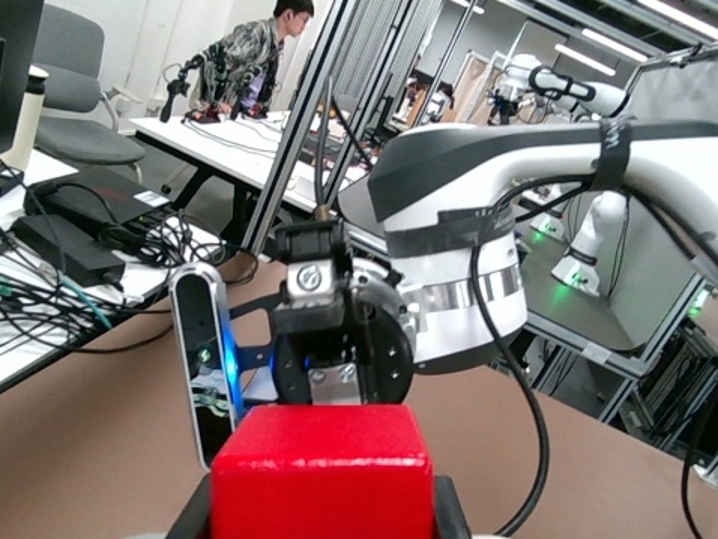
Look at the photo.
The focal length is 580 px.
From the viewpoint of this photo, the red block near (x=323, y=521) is 5 inches away.
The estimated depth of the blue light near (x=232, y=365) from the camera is 12 inches.
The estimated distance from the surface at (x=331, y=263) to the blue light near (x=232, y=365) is 3 inches.
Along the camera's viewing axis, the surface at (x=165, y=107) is 91 inches out.
